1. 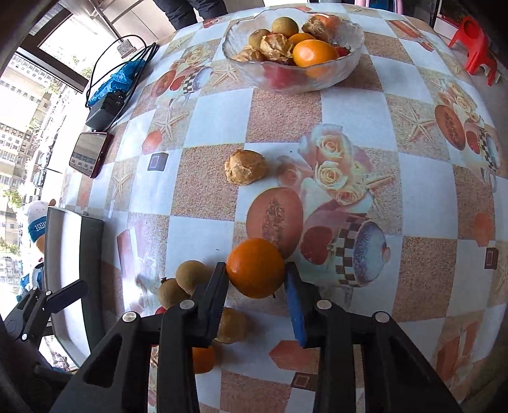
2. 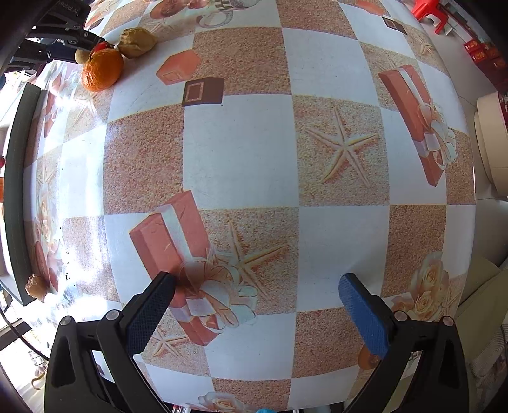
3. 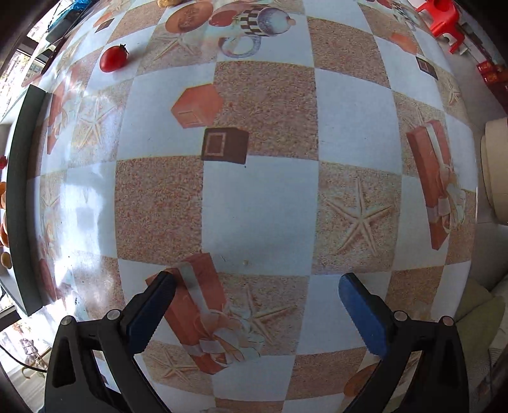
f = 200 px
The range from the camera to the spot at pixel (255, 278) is 108 millimetres.
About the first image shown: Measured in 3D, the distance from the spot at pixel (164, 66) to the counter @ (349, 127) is 285 millimetres.
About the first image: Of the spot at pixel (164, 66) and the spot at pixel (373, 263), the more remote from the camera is the spot at pixel (164, 66).
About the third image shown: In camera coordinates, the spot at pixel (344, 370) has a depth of 115 millimetres.
